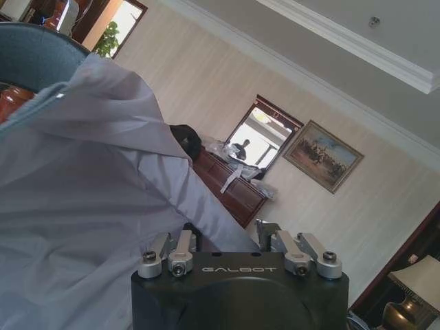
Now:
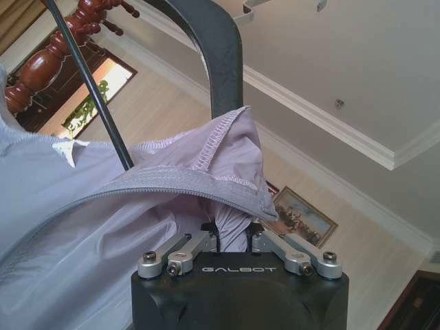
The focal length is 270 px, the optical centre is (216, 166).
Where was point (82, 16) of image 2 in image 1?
out of view
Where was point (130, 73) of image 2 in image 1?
[140, 11]
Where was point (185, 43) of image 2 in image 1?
out of view
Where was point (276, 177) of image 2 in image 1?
[300, 111]
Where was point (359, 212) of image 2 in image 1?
[387, 142]
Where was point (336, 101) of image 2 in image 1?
[371, 19]
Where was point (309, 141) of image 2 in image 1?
[336, 70]
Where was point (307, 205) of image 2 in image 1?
[333, 137]
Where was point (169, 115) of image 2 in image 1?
[185, 54]
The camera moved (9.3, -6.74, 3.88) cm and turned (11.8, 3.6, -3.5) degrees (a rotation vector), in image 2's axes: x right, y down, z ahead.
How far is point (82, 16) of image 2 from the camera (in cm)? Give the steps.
Same point in image 1: out of view, so can't triangulate
Depth by eye: about 83.8 cm
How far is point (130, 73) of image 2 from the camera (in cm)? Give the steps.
Same point in image 1: (140, 11)
Lens distortion: small
Without the rotation = (140, 11) rotated by (-11.8, -3.6, 3.5) degrees = (136, 72)
Parallax in x = 136 - 130 = 6 px, too small to triangulate
Depth by eye: about 469.8 cm
